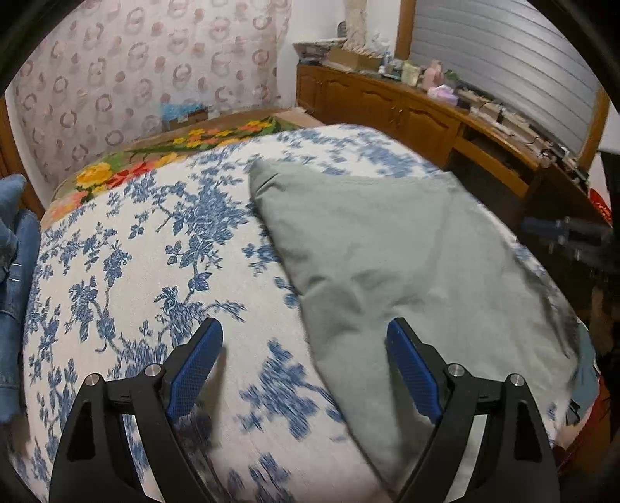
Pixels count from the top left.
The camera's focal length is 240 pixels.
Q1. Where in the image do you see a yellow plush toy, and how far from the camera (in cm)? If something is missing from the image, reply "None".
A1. None

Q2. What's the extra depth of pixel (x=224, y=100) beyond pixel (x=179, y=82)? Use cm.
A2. 27.8

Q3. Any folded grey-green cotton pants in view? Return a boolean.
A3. True

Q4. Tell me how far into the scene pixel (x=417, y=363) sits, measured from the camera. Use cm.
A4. 7.6

